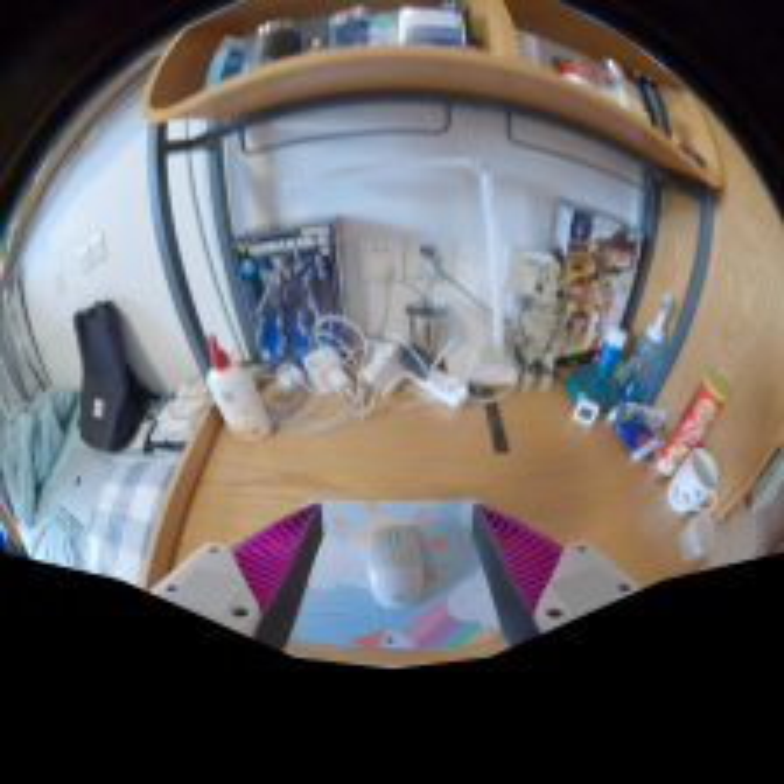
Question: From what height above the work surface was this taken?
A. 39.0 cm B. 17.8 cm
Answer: A. 39.0 cm

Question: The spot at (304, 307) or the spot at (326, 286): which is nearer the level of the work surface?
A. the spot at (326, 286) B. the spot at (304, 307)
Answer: B. the spot at (304, 307)

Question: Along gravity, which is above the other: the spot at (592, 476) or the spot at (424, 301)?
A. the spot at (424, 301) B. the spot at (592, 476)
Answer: A. the spot at (424, 301)

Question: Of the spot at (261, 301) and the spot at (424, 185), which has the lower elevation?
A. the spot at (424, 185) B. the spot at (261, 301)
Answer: B. the spot at (261, 301)

